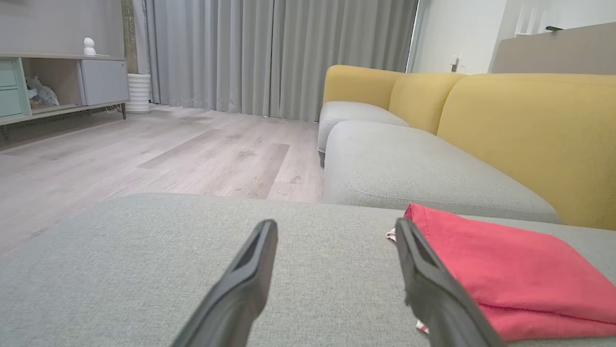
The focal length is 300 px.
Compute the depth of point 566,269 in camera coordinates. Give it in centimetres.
Roughly 26.5 centimetres from the viewpoint.
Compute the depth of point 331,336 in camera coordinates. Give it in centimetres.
Roughly 22.2 centimetres from the viewpoint.
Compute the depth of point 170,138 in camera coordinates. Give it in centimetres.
Roughly 226.2 centimetres from the viewpoint.
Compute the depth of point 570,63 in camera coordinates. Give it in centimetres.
Roughly 112.0 centimetres from the viewpoint.
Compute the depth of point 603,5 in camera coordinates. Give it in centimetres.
Roughly 125.4 centimetres from the viewpoint.
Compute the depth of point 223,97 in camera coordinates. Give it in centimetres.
Roughly 367.8 centimetres from the viewpoint.
